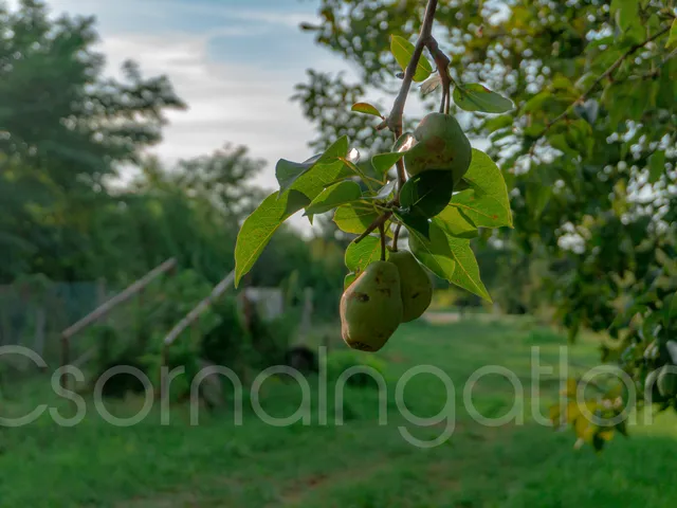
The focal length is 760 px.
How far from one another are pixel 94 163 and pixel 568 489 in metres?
9.44

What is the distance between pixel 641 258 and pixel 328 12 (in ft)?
5.43

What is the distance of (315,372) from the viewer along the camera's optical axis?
8414 millimetres

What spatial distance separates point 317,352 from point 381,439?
3.58 metres

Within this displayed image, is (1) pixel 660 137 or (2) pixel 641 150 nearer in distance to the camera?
(1) pixel 660 137

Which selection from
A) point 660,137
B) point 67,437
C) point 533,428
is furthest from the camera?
point 533,428

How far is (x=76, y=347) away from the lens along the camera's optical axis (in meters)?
7.92

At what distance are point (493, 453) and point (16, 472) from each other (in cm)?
309

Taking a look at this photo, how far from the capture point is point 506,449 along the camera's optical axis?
545cm

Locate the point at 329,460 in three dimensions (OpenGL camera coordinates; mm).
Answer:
(-59, -1362, -5023)

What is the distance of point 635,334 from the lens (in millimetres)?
2035

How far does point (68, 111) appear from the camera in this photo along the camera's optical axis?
11.7 metres

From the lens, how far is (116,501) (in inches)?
162

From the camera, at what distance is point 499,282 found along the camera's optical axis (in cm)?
1452

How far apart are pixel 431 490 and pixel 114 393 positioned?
132 inches

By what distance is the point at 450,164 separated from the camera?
1.74 ft

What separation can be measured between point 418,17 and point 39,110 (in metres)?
9.50

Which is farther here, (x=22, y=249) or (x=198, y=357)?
(x=22, y=249)

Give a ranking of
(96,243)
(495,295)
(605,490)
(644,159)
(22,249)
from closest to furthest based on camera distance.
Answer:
1. (644,159)
2. (605,490)
3. (22,249)
4. (96,243)
5. (495,295)

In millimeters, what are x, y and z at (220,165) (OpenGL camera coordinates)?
(-4110, 3078, -26578)

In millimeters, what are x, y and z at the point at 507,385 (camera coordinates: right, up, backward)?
(1915, -1495, -8656)

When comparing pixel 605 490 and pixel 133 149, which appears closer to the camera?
pixel 605 490

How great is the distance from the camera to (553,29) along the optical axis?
111 inches
